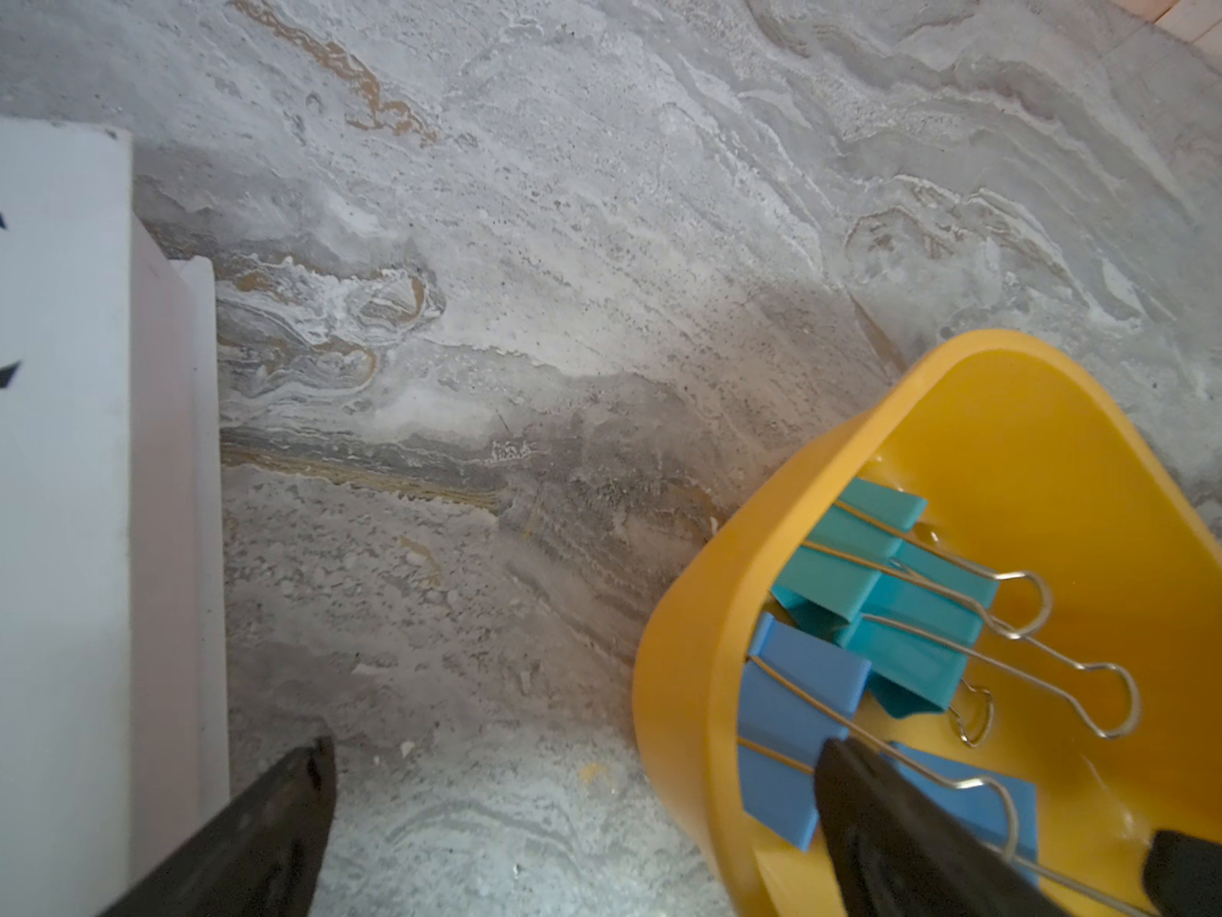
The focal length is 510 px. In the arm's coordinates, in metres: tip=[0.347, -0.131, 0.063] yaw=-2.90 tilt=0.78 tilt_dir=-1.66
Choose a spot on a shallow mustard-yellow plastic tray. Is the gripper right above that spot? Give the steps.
Shallow mustard-yellow plastic tray: pixel (997, 431)
Going straight down, the gripper lands at: (525, 707)
Error right in the picture ≈ 0.126 m
Error up in the picture ≈ 0.071 m
Picture right, in the arm's axes = (cos(yaw), sin(yaw)) = (cos(-2.90), sin(-2.90)) = (-0.971, -0.239)
Picture up, in the arm's axes = (-sin(yaw), cos(yaw)) = (0.239, -0.971)
Move = error right × picture right + error up × picture up = 0.126 × (-0.971, -0.239) + 0.071 × (0.239, -0.971) = (-0.105, -0.099) m
New position = tip + move = (0.347, -0.131) + (-0.105, -0.099) = (0.242, -0.230) m
Distance to move = √((-0.105)² + (-0.099)²) = 0.144 m
Lined up (within 0.02 m)? 0.144 ≥ 0.02, so no
